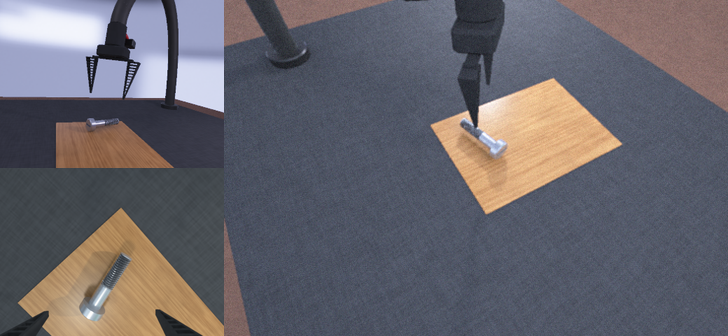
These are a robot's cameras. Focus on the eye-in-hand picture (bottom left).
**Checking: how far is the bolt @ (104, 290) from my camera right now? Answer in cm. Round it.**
24 cm

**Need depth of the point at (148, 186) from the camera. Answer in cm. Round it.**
25 cm

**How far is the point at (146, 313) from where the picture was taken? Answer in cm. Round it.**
28 cm

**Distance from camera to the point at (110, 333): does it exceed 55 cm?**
No

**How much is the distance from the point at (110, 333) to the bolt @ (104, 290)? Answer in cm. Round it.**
9 cm

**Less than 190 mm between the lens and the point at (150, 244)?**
No

